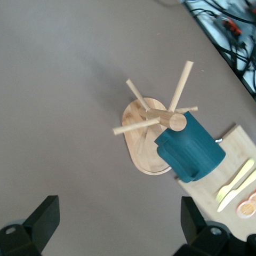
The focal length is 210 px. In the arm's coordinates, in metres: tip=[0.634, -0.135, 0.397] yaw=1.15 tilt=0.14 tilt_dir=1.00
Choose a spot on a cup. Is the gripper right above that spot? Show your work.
Cup: at (190, 149)
Going straight down, the gripper lands at: (109, 137)
Gap right in the picture ≈ 0.120 m
Gap up in the picture ≈ 0.013 m (measured parallel to the ground, though from here the point appears below the landing spot)
Picture right, in the arm's axes = (cos(yaw), sin(yaw)) = (cos(1.15), sin(1.15)) = (0.408, 0.913)
Picture up, in the arm's axes = (-sin(yaw), cos(yaw)) = (-0.913, 0.408)
Move = gap right × picture right + gap up × picture up = 0.120 × (0.408, 0.913) + 0.013 × (-0.913, 0.408) = (0.037, 0.115) m
New position = tip + move = (0.634, -0.135) + (0.037, 0.115) = (0.671, -0.020) m
Length of the move = √(0.037² + 0.115²) = 0.121 m
Lined up (within 0.02 m)? 0.121 ≥ 0.02, so no
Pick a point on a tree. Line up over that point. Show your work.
Tree: at (139, 133)
Going straight down, the gripper lands at: (109, 137)
Gap right in the picture ≈ 0.081 m
Gap up in the picture ≈ 0.010 m
Picture right, in the arm's axes = (cos(yaw), sin(yaw)) = (cos(1.15), sin(1.15)) = (0.408, 0.913)
Picture up, in the arm's axes = (-sin(yaw), cos(yaw)) = (-0.913, 0.408)
Move = gap right × picture right + gap up × picture up = 0.081 × (0.408, 0.913) + 0.010 × (-0.913, 0.408) = (0.024, 0.078) m
New position = tip + move = (0.634, -0.135) + (0.024, 0.078) = (0.658, -0.057) m
Length of the move = √(0.024² + 0.078²) = 0.082 m
Lined up to begin with (within 0.02 m)? 0.082 ≥ 0.02, so no
